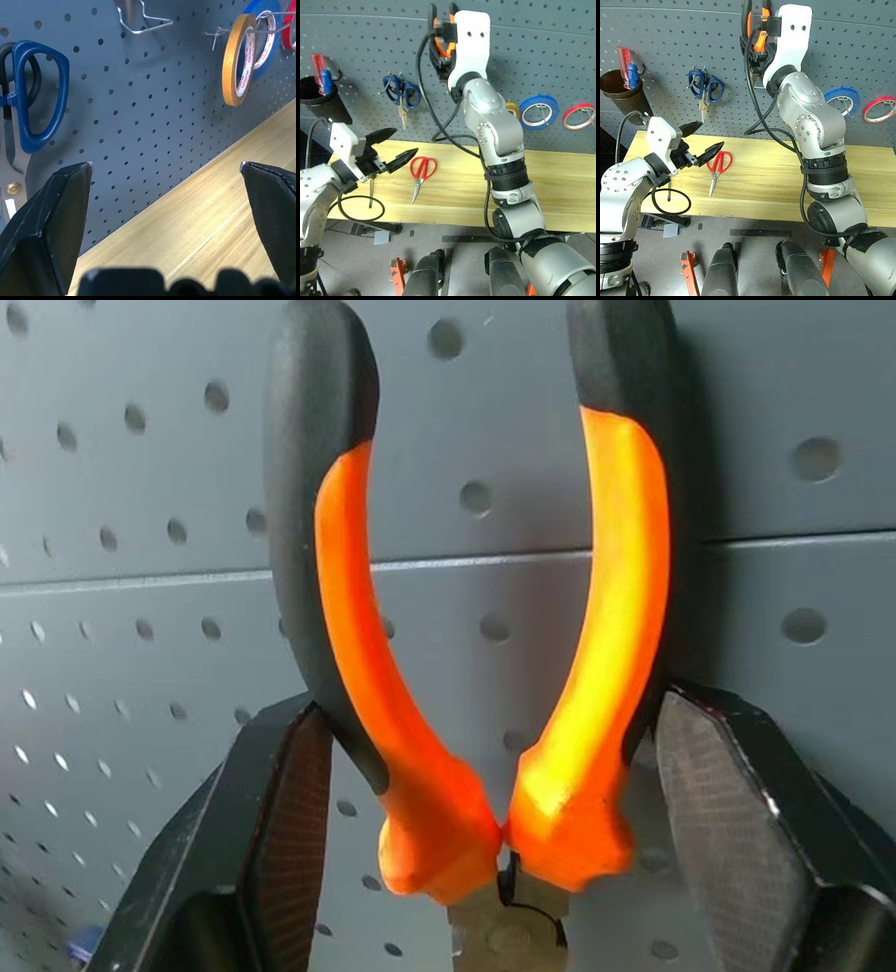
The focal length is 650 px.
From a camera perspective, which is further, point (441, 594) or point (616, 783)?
point (441, 594)

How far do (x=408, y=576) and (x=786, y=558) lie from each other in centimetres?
6.3

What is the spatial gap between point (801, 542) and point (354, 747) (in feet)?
0.23

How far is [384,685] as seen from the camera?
8.2cm

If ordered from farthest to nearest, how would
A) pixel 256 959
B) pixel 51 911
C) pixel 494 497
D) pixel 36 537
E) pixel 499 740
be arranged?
pixel 51 911
pixel 36 537
pixel 499 740
pixel 494 497
pixel 256 959

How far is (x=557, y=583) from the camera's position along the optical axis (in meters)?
0.11

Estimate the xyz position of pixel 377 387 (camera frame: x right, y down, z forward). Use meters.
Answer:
(-0.008, -0.029, 0.075)

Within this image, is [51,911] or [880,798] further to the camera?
[51,911]

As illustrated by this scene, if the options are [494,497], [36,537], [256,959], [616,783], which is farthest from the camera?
[36,537]

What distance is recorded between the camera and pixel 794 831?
65 mm

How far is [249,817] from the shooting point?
2.59 inches

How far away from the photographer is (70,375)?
135 mm

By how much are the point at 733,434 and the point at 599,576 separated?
0.093ft

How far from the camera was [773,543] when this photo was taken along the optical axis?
95 mm

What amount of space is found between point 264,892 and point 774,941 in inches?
2.04

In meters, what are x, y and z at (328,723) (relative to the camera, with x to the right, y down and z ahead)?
(-0.016, 0.012, 0.086)

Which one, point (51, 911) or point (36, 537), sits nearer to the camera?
point (36, 537)

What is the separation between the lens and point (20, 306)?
13.4cm

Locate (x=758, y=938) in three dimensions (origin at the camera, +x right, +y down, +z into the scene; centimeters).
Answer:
(3.3, 3.2, 6.9)

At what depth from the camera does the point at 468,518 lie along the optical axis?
113 mm

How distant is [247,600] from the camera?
0.460 feet

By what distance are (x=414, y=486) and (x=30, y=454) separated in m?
0.10

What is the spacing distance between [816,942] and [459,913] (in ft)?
0.18
